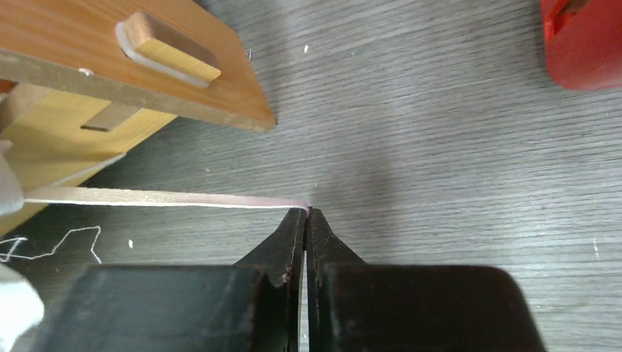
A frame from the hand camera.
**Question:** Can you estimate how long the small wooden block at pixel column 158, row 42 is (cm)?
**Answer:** ~3.6 centimeters

